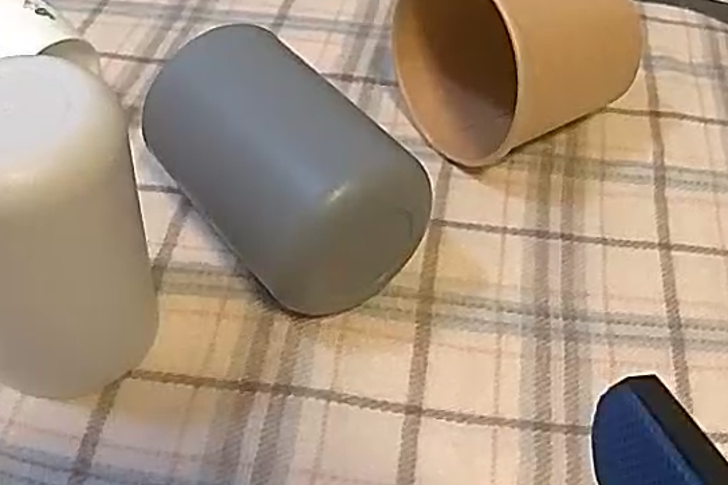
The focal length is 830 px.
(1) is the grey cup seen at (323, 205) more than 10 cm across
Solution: no
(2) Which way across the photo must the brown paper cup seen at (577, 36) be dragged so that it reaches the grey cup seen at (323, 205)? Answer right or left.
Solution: left
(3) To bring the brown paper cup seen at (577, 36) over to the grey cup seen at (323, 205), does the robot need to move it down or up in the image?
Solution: down
